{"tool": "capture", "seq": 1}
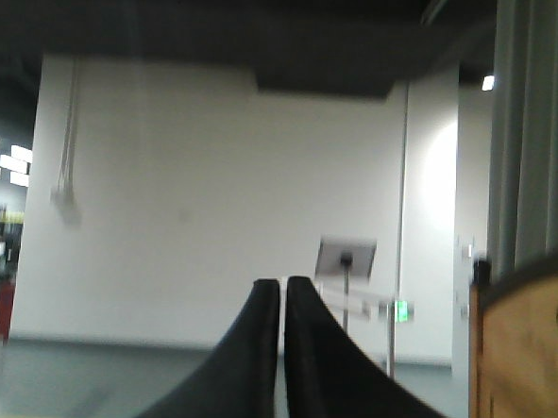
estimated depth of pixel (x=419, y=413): 0.065 meters.
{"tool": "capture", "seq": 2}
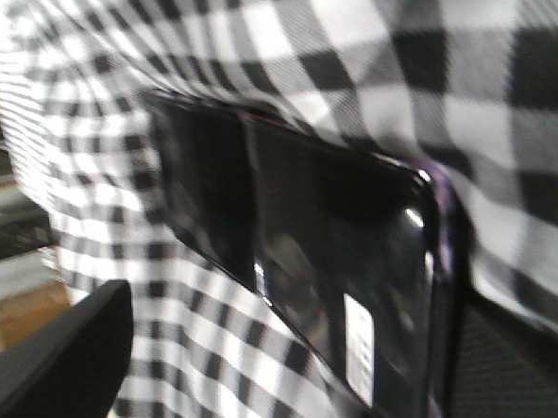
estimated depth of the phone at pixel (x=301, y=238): 0.137 meters.
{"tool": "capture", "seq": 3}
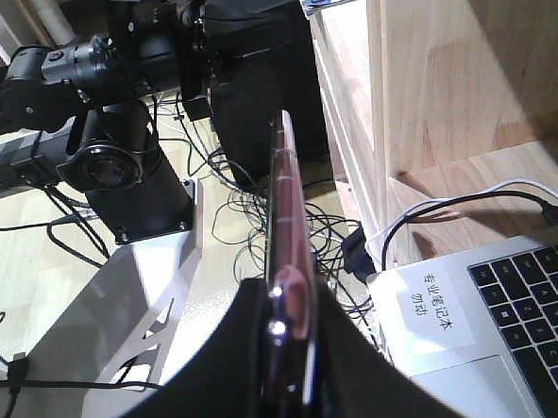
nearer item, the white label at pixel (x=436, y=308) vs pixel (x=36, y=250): The white label at pixel (x=436, y=308).
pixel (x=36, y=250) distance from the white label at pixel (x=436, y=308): 1.554 meters.
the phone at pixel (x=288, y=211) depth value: 0.117 meters.
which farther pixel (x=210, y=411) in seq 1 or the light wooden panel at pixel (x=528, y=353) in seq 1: The light wooden panel at pixel (x=528, y=353) in seq 1.
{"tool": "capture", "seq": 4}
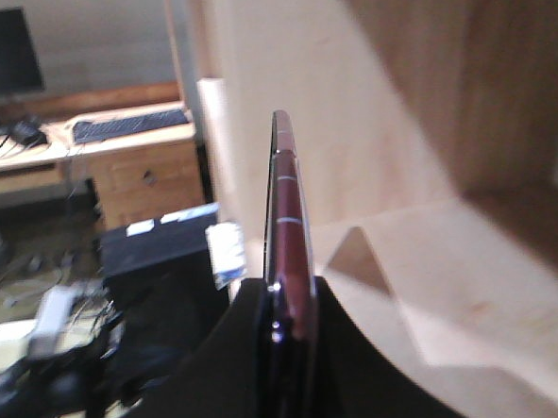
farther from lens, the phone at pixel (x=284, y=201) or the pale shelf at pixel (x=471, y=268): The pale shelf.
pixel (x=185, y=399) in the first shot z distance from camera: 0.067 meters.
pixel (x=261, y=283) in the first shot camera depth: 0.107 meters.
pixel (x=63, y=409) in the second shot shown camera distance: 0.075 meters.
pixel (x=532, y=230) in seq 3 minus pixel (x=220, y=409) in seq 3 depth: 0.378 meters.
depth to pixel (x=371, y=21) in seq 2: 0.074 meters.
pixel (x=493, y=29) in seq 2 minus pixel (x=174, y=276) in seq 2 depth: -0.175 meters.
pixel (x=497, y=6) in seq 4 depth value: 0.362 meters.
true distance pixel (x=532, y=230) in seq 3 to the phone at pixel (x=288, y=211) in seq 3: 0.402 meters.
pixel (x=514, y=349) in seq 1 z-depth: 1.244 meters.
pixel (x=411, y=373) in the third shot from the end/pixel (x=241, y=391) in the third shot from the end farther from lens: Pixel (x=241, y=391) in the third shot from the end.
